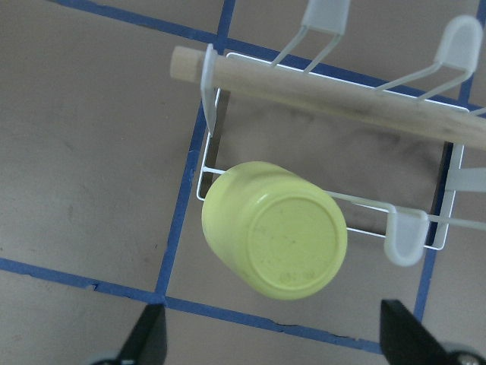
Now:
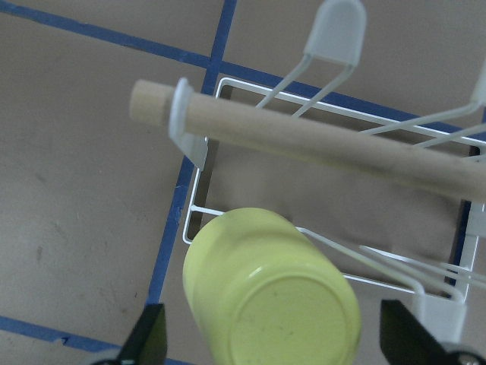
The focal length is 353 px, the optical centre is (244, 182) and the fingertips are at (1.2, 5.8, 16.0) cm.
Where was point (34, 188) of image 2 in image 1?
[63, 154]
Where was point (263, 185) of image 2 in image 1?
[266, 148]
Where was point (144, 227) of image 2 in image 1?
[162, 187]
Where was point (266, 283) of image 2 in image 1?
[274, 202]
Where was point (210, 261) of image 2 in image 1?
[227, 198]
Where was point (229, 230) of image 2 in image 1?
[241, 174]
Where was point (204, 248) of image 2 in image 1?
[221, 190]
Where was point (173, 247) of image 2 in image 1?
[188, 204]
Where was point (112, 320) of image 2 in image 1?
[135, 268]
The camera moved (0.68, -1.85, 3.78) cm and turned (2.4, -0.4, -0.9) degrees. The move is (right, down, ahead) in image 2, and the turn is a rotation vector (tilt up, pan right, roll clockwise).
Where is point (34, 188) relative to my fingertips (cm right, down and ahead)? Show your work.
Match in image 1: (63, 154)
Lens distortion: small
Corrected for the turn = (63, 154) rotated by (-2.4, 0.4, 0.9) degrees = (67, 166)
Disparity in x = 67 - 34 = 33 px
Pixels from centre = 67 - 244 = -177 px
Depth = (focal length · move right - pixels from centre · move ahead) / disparity = (353 · 0.68 - (-177) · 3.78) / 33 = (240.04 - (-669.06)) / 33 = 909.1 / 33 = 27.5 cm
Right of the camera = (x - centre x) · depth / focal length = (34 - 244) · 27.5 / 353 = -16.4 cm
Down from the camera = (y - centre y) · depth / focal length = (188 - 182) · 27.5 / 353 = 0.5 cm
Offset = (right, down, depth) - fingertips = (-16.4, 0.5, 27.5) - (1.2, 5.8, 16.0) = (-17.6, -5.3, 11.5) cm
Between the fingers? no
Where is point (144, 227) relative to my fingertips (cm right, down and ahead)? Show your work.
Match in image 1: (162, 187)
Lens distortion: small
Corrected for the turn = (162, 187) rotated by (-2.4, 0.4, 0.9) degrees = (164, 201)
Disparity in y = 201 - 227 = -26 px
Pixels from centre = 201 - 182 = 19 px
Depth = (focal length · move down - pixels from centre · move ahead) / disparity = (353 · (-1.85) - 19 · 3.78) / (-26) = (-653.05 - 71.82) / (-26) = -724.87 / (-26) = 27.9 cm
Right of the camera = (x - centre x) · depth / focal length = (144 - 244) · 27.9 / 353 = -7.9 cm
Down from the camera = (y - centre y) · depth / focal length = (227 - 182) · 27.9 / 353 = 3.6 cm
Offset = (right, down, depth) - fingertips = (-7.9, 3.6, 27.9) - (1.2, 5.8, 16.0) = (-9.1, -2.2, 11.9) cm
Between the fingers? no
